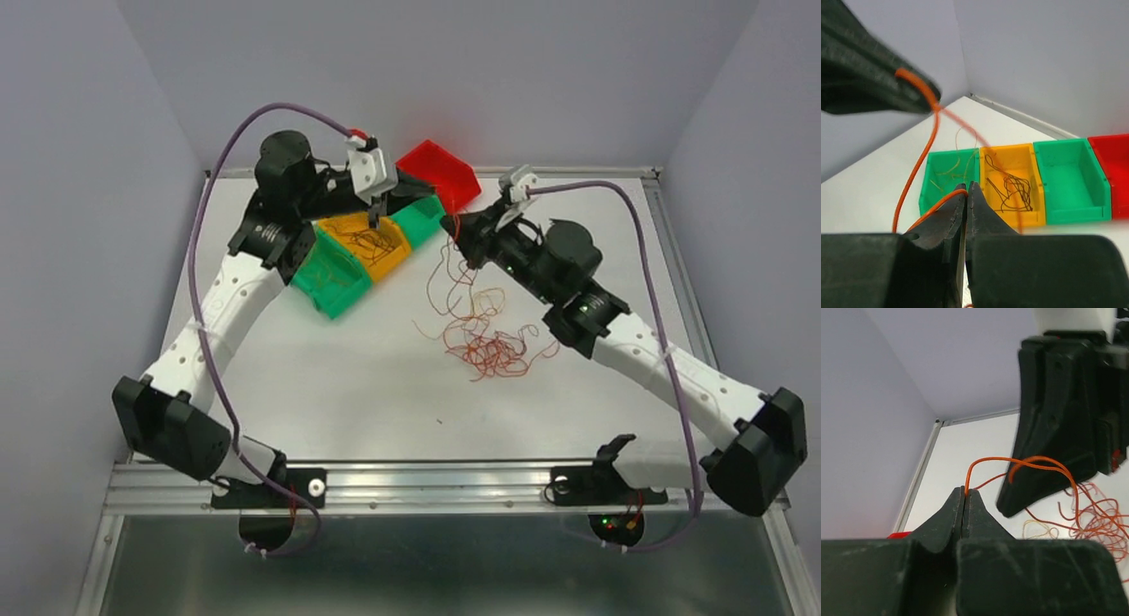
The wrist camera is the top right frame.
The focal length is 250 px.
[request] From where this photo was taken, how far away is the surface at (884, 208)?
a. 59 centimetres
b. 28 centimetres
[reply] a
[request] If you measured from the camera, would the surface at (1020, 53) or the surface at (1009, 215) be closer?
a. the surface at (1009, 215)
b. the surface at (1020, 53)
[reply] a
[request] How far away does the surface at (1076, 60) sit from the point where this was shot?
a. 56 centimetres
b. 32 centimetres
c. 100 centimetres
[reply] a
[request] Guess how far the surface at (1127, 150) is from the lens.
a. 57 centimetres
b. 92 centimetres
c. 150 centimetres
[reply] a
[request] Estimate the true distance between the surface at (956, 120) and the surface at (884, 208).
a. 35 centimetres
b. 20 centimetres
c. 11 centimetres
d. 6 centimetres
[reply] a
